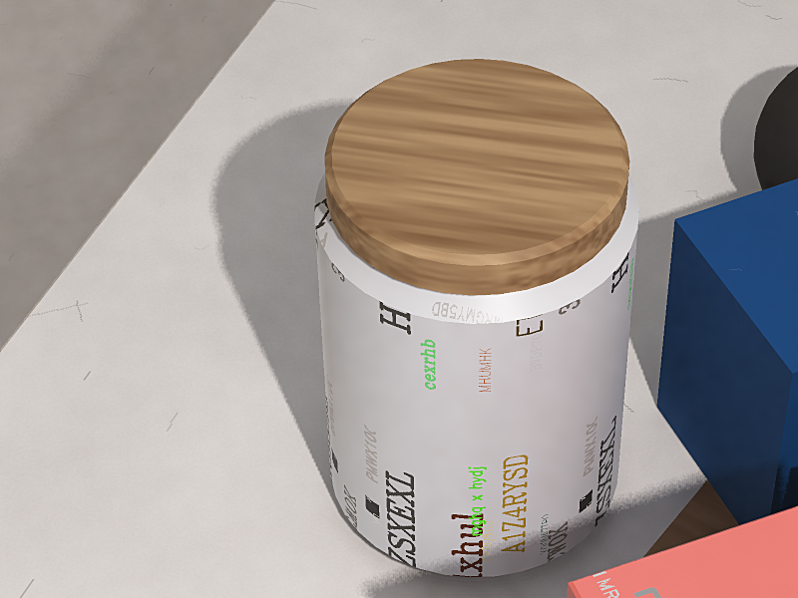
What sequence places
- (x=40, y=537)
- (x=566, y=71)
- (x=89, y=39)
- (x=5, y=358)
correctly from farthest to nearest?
(x=89, y=39)
(x=566, y=71)
(x=5, y=358)
(x=40, y=537)

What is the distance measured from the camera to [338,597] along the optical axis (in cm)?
67.8

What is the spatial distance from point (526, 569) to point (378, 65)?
0.246 m

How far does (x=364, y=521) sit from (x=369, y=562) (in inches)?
0.58

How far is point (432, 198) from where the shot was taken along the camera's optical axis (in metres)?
0.600

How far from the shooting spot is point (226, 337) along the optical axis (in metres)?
0.753

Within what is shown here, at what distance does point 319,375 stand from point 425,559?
9.2 cm

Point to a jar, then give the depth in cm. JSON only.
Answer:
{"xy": [475, 313], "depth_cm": 59.6}

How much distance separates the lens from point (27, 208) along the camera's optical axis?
1.951m

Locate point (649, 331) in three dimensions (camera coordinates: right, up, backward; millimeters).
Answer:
(83, -11, -751)

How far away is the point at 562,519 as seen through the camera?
26.27 inches

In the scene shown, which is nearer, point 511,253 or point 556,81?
point 511,253

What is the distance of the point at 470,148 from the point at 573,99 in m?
0.035

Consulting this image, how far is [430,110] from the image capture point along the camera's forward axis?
62.5 cm

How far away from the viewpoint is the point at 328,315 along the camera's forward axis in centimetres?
63.5

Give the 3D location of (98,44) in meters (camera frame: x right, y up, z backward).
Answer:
(-0.279, 0.237, -2.104)

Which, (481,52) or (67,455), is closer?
(67,455)

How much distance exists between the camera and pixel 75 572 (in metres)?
0.686
